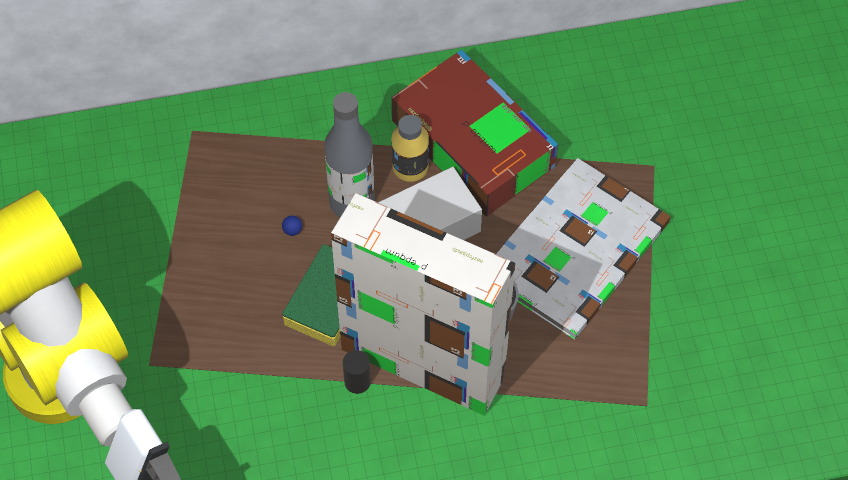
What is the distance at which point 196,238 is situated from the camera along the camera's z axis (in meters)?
2.303

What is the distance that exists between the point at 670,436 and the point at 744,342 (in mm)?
164

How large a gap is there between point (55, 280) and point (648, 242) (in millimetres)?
823

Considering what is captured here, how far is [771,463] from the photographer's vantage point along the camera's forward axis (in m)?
2.149

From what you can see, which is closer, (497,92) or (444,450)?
(444,450)

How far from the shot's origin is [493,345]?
2032mm

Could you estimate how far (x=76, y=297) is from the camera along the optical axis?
1.852 m

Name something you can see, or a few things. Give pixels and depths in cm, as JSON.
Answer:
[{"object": "box", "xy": [477, 131], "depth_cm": 231.7}, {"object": "bottle", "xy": [410, 149], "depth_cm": 228.2}]

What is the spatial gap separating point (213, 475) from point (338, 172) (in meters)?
0.406

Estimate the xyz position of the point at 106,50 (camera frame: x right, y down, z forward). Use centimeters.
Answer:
(-46.3, -27.6, 257.7)

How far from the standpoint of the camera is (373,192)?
2.300m

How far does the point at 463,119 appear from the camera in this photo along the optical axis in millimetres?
2326

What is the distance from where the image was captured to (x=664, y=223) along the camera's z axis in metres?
2.297

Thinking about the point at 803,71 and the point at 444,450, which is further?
the point at 803,71

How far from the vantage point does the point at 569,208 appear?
2.307m

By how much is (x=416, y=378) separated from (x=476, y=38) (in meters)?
0.741

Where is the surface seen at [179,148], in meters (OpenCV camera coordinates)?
(-0.328, -0.123, 2.372)
